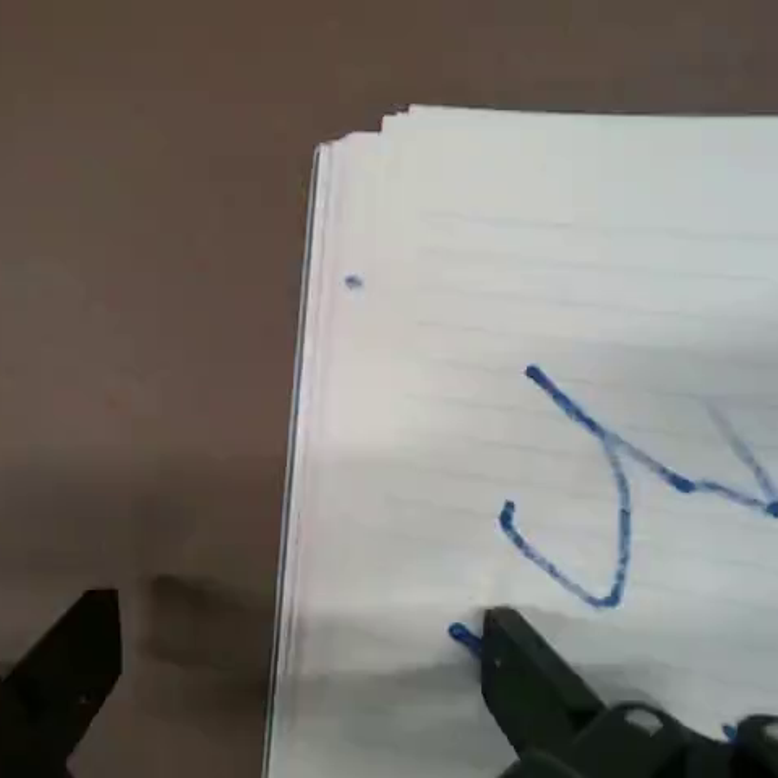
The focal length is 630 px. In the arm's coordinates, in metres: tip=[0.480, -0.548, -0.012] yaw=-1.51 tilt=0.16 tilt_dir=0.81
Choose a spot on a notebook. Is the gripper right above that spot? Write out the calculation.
Notebook: at (574, 414)
Going straight down, the gripper lands at: (308, 601)
Gap right in the picture ≈ 0.061 m
Gap up in the picture ≈ 0.046 m
Picture right, in the arm's axes = (cos(yaw), sin(yaw)) = (cos(-1.51), sin(-1.51)) = (0.061, -0.998)
Picture up, in the arm's axes = (-sin(yaw), cos(yaw)) = (0.998, 0.061)
Move = gap right * picture right + gap up * picture up = 0.061 * (0.061, -0.998) + 0.046 * (0.998, 0.061) = (0.050, -0.058) m
Target = tip + move = (0.480, -0.548) + (0.050, -0.058) = (0.530, -0.606) m
Length of the move = sqrt(0.050^2 + (-0.058)^2) = 0.077 m
Lined up (within 0.02 m)? 0.077 >= 0.02, so no
